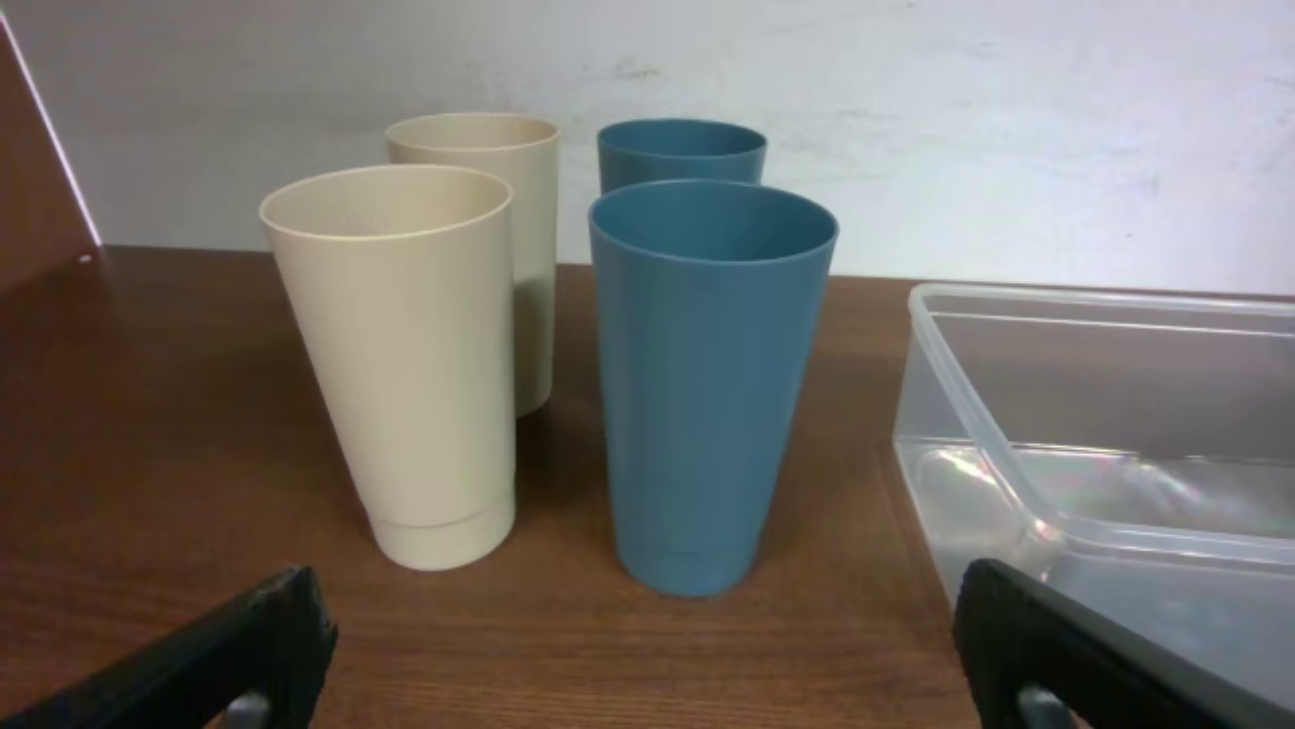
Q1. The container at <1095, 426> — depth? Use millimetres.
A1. Approx. 383mm.

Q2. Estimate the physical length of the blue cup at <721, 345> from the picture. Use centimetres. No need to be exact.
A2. Approx. 18cm.

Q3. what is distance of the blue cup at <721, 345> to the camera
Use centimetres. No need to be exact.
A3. Approx. 22cm.

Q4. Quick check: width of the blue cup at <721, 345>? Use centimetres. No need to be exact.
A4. Approx. 7cm.

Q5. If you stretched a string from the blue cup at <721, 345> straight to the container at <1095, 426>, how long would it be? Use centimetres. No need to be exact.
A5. Approx. 29cm.

